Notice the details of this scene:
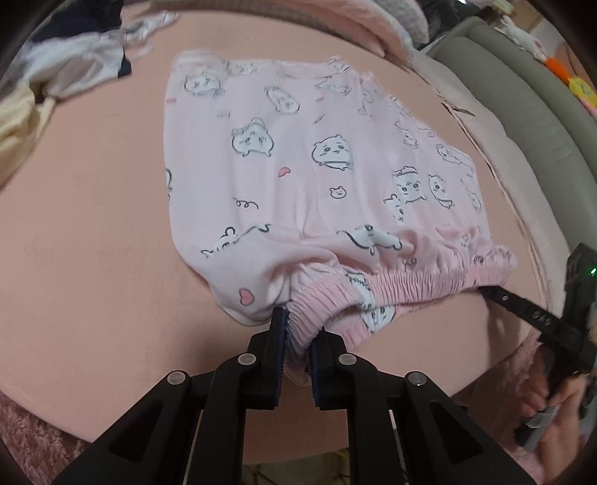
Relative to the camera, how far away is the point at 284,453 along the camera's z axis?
95 mm

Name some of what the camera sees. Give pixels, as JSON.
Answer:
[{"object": "bed", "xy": [82, 224]}]

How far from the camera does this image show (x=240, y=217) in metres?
0.13

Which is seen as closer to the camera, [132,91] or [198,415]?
[198,415]

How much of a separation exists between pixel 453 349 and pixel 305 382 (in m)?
0.14

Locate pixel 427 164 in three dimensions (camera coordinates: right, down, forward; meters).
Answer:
(0.160, -0.109, 0.233)

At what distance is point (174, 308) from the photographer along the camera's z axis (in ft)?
0.36

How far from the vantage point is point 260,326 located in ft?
0.39

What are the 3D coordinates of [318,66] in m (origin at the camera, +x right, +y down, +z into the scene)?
(0.035, -0.279, 0.262)

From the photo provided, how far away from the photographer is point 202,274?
0.11 metres

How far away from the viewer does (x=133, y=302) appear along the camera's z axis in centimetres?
10.2

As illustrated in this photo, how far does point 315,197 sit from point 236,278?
0.08m

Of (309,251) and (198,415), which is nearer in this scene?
(198,415)

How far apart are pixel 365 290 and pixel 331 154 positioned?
4.41 inches

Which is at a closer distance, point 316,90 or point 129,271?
point 129,271

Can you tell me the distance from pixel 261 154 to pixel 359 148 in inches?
3.61

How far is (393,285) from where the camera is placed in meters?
0.14

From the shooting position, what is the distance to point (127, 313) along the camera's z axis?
99mm
